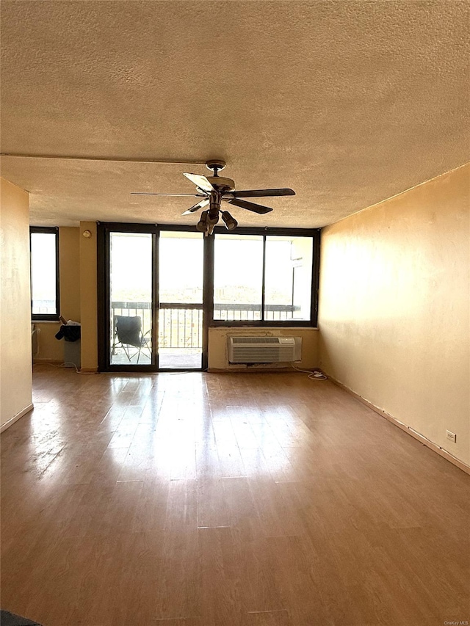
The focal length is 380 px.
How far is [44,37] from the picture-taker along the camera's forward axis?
1.48 meters

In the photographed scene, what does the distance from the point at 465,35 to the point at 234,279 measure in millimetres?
5043

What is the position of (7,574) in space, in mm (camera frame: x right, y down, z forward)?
(-1109, 1276, 1836)

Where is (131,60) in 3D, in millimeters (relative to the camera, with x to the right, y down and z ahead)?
(-446, -1084, 1614)

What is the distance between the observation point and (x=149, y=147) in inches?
103

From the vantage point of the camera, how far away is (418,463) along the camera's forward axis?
3.03 meters

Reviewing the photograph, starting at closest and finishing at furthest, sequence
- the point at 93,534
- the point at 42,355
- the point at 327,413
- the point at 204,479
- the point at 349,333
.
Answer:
1. the point at 93,534
2. the point at 204,479
3. the point at 327,413
4. the point at 349,333
5. the point at 42,355

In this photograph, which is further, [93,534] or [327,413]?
[327,413]

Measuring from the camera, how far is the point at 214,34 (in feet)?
4.75

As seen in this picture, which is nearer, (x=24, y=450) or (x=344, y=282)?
(x=24, y=450)

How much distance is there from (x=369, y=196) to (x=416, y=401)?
7.00 feet

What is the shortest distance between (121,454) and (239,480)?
1045 millimetres

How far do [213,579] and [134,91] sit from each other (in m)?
2.43

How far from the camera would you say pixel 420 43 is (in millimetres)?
1471

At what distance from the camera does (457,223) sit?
9.96 feet

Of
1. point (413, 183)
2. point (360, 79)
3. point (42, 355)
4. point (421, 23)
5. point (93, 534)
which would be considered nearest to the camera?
point (421, 23)

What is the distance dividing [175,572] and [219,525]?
1.38ft

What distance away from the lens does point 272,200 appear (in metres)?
4.18

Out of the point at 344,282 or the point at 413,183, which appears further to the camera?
the point at 344,282

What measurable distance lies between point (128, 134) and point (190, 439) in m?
2.55

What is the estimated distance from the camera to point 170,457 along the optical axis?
309cm

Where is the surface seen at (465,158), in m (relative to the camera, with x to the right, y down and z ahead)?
(1.72, -1.15, 2.81)

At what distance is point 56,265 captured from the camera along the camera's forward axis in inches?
261
